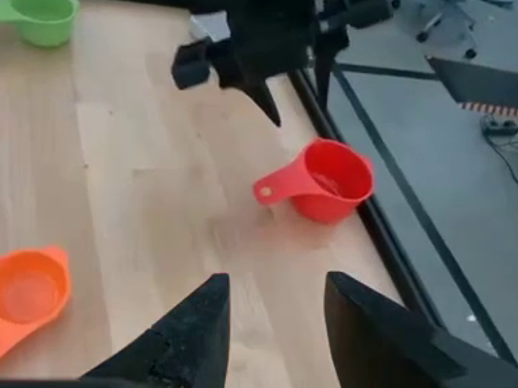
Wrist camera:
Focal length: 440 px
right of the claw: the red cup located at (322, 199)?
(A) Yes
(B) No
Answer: A
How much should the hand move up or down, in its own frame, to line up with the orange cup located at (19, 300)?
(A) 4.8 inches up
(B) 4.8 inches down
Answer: B
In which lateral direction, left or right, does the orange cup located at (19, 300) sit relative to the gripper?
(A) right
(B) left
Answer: B
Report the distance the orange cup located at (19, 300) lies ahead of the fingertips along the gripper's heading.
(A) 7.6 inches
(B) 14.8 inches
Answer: A
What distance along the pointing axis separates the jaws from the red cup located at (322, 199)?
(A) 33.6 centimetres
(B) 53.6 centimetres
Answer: A
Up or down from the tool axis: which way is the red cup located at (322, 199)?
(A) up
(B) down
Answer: B
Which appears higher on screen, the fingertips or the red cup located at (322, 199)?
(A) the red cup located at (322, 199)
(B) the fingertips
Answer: A
